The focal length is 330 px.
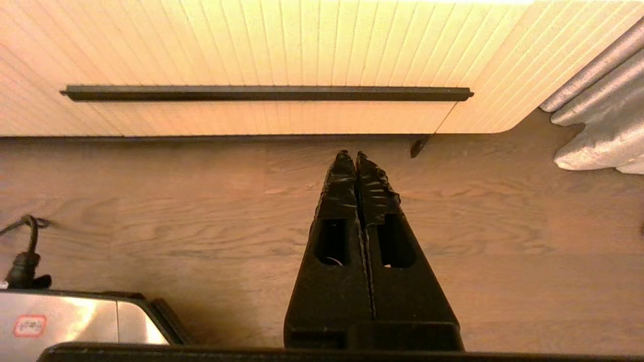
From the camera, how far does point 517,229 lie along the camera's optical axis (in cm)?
66.2

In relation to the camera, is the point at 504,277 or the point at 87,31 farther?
the point at 504,277

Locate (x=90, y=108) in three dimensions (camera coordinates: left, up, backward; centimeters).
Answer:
(36.3, 11.6, -50.0)

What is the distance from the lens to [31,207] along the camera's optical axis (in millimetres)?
679

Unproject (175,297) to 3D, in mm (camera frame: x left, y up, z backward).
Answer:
(284, -221, -619)

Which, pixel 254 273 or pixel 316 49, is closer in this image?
pixel 316 49

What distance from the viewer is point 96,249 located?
651 millimetres

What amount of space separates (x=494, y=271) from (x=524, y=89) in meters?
0.347

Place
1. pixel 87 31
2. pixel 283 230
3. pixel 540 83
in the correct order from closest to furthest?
pixel 87 31 < pixel 540 83 < pixel 283 230

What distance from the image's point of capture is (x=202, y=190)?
69.4cm

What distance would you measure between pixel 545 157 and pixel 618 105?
6.35 inches

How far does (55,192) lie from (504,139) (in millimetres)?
1001

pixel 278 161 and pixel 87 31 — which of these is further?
pixel 278 161

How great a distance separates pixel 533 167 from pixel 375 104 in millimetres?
430

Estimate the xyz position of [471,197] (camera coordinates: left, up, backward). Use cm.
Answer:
(-31.7, -3.2, -69.0)

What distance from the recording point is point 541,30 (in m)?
0.392

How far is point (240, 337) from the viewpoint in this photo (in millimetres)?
591

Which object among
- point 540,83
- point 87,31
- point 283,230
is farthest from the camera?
point 283,230

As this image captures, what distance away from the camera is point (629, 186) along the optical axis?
69.4cm

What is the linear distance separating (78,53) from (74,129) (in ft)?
0.734

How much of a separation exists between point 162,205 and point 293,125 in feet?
1.100

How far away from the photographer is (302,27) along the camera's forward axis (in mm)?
378

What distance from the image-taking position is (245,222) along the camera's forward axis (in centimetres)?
66.7
